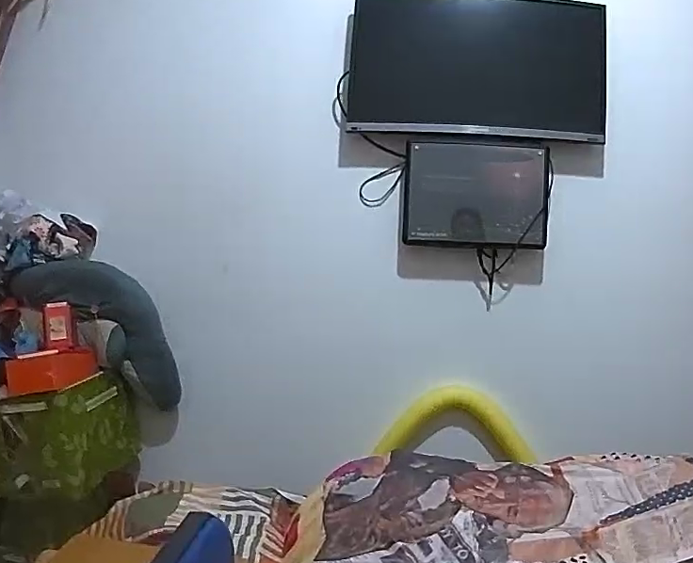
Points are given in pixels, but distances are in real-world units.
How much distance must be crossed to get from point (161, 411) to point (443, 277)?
97.5 cm

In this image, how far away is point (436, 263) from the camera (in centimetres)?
161.8

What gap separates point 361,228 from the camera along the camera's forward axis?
1.642m

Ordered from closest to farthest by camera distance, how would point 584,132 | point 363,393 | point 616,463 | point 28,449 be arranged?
1. point 616,463
2. point 28,449
3. point 584,132
4. point 363,393

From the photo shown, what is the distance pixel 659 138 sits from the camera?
1511mm

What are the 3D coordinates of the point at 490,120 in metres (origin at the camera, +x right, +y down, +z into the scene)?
(0.372, -0.442, 1.500)

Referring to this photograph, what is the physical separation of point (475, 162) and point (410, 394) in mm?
685

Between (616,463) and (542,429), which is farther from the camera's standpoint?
(542,429)

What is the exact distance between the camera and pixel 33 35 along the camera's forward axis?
69.33 inches

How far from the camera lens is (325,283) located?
65.48 inches

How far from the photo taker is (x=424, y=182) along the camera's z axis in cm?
153.8

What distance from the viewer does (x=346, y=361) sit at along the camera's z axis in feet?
5.475

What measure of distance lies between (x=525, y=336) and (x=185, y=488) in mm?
1017

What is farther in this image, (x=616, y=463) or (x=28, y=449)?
(x=28, y=449)

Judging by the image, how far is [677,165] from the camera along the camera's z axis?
1.509 metres

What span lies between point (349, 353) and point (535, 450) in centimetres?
62.8

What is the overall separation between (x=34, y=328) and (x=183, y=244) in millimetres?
513

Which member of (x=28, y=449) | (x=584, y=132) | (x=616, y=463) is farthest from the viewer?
(x=584, y=132)

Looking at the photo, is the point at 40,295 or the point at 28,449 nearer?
the point at 28,449

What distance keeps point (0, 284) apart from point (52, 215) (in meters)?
0.263

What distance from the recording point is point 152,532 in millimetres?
951

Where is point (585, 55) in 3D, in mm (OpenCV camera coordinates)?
(639, -665, 1462)

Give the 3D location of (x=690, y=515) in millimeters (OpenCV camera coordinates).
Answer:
(508, 348, 706)
